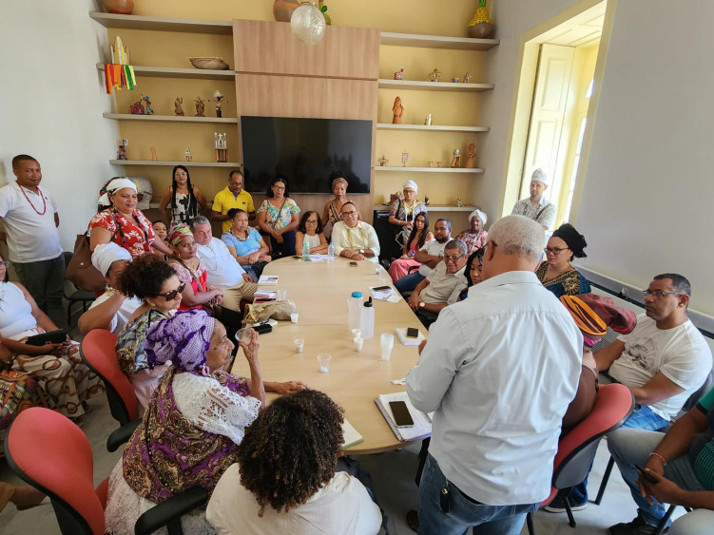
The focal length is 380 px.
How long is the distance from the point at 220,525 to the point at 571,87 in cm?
532

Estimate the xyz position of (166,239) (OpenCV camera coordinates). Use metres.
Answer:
(-1.87, -0.27, 3.66)

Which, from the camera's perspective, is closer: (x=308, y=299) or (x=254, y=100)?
(x=308, y=299)

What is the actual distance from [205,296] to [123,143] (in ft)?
11.5

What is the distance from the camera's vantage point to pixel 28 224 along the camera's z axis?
115 inches

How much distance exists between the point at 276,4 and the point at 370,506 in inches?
208

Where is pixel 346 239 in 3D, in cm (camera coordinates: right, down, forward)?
(-12, -30, 408)

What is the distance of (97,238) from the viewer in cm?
252

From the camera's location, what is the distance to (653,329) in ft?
6.69

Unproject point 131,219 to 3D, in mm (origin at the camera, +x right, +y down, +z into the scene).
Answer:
(-1686, -362, 2782)

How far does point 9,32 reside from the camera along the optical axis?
299cm

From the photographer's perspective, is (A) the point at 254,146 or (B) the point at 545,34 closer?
(B) the point at 545,34

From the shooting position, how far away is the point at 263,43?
176 inches

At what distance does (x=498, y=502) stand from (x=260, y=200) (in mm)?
4727

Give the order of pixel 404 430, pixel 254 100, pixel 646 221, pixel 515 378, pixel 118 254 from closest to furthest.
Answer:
pixel 515 378 < pixel 404 430 < pixel 118 254 < pixel 646 221 < pixel 254 100

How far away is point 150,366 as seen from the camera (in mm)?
1555

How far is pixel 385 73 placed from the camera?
5271 mm

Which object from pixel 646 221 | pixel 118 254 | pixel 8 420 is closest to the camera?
pixel 8 420

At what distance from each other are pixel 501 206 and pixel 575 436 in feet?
12.8

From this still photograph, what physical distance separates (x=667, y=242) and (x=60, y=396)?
161 inches

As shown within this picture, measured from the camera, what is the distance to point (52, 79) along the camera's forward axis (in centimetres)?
353

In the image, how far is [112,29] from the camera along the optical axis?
4636 mm
